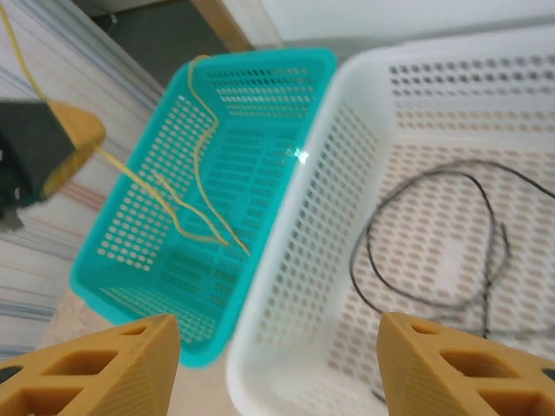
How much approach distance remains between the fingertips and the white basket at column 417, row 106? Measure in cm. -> 30.0
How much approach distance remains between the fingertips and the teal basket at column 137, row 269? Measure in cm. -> 31.6
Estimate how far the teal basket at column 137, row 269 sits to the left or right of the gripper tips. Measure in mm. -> 198 to the left
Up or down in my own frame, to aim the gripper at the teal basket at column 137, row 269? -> down
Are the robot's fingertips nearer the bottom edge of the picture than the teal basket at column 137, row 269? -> yes
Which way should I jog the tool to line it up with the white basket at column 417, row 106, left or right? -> right
